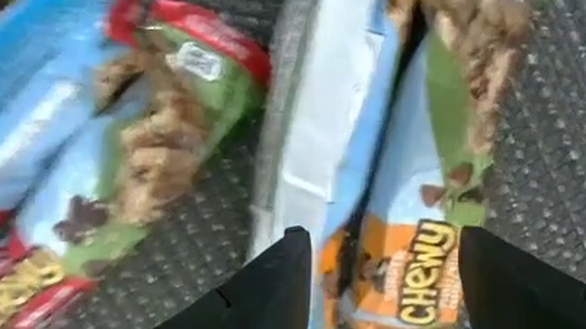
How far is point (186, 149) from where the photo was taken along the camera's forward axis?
0.418 ft

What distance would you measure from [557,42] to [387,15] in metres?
0.055

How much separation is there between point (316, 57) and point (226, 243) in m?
0.070

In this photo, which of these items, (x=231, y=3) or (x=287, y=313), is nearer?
(x=287, y=313)

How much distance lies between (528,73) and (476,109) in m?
0.030

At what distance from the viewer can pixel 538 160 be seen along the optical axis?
0.437 feet

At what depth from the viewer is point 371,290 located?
134 mm

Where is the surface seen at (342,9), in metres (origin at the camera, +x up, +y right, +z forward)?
(0.036, 0.012, 0.110)

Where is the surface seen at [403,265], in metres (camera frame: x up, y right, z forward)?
(-0.028, 0.031, 0.130)

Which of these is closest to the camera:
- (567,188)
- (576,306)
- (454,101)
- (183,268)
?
(576,306)

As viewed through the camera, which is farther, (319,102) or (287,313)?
(319,102)

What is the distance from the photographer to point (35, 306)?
0.470 feet

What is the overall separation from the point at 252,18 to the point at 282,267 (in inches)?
3.19

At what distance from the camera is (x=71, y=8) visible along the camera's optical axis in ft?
0.407

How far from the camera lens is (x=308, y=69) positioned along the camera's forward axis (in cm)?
11.3

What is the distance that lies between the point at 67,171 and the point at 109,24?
0.138 feet

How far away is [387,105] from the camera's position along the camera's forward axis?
0.402ft

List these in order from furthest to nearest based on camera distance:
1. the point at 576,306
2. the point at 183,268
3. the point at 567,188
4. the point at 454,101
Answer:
the point at 183,268 → the point at 567,188 → the point at 454,101 → the point at 576,306

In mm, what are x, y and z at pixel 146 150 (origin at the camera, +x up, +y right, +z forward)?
(4, -37, 127)

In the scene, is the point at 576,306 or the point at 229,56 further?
the point at 229,56

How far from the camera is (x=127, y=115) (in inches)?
5.05

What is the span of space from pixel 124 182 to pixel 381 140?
0.069 metres

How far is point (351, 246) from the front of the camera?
13.9 centimetres
